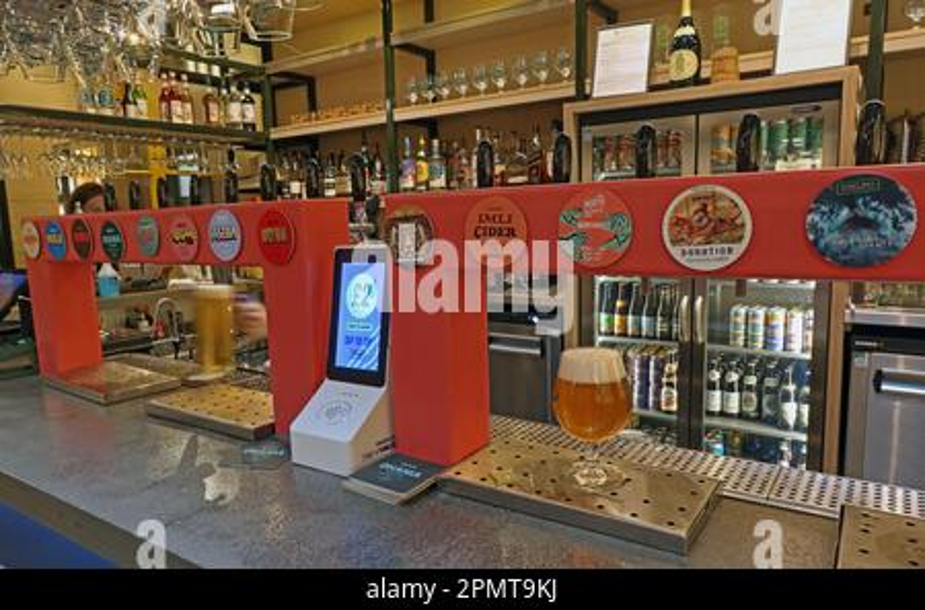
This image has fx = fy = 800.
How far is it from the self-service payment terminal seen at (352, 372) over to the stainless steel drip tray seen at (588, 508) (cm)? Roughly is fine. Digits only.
41
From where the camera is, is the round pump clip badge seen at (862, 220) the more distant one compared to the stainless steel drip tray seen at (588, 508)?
Nope.
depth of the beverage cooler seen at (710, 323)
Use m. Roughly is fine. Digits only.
2.64
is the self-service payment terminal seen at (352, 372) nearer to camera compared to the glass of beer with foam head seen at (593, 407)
Nope.
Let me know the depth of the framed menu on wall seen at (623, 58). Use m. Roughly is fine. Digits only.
2.56
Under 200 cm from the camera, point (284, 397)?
Yep.
